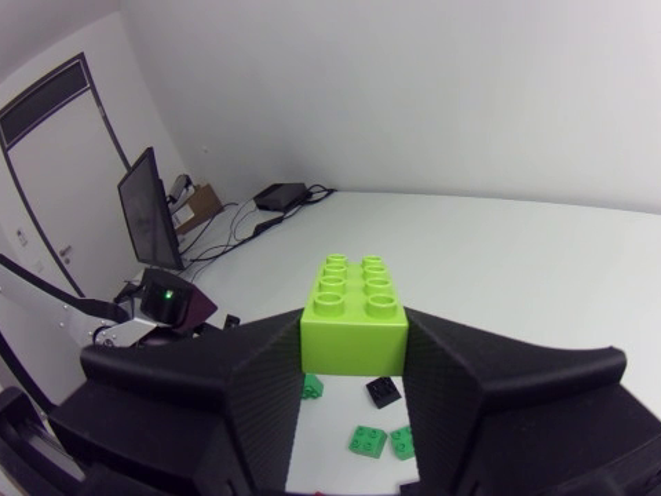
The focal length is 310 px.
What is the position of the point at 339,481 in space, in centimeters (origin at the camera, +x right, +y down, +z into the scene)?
(0.3, 25.8, 27.5)

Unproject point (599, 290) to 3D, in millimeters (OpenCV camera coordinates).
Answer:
(356, 63, 302)

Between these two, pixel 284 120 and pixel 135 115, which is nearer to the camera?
pixel 284 120

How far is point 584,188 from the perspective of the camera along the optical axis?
1.429 feet

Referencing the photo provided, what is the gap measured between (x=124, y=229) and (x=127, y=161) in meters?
0.581

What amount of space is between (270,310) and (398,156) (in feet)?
1.586

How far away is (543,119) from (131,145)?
2839mm

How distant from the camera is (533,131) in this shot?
45.9 cm

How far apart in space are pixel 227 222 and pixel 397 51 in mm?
994

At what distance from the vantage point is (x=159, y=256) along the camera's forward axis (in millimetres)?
997

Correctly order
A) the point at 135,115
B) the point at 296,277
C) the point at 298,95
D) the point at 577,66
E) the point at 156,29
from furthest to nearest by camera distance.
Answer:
the point at 135,115, the point at 156,29, the point at 298,95, the point at 296,277, the point at 577,66

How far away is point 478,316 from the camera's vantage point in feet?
1.264

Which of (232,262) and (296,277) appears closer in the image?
(296,277)

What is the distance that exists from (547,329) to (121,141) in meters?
2.955

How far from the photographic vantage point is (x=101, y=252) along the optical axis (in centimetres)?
220.7

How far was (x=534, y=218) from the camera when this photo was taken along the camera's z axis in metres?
0.484

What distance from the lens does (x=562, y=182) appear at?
0.469 meters

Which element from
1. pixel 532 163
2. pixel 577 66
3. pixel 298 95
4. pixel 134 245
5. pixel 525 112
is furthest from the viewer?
pixel 134 245

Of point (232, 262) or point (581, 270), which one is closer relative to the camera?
point (581, 270)

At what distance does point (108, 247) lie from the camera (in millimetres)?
2247

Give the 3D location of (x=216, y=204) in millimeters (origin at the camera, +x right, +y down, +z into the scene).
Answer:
(-874, -322, 2279)

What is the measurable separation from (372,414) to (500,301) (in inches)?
9.06

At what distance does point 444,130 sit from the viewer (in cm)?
61.0
